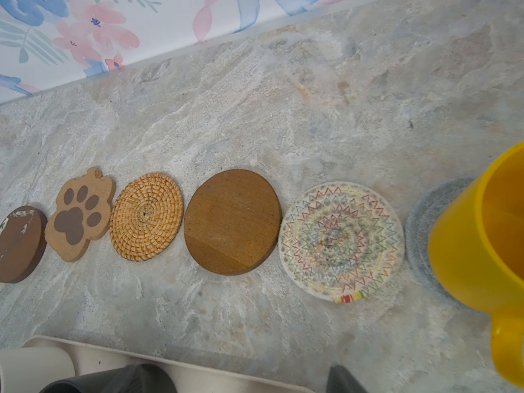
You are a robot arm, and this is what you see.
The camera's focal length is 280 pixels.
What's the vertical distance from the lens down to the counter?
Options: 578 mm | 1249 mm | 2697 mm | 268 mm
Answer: 268 mm
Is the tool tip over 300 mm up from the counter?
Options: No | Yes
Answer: No
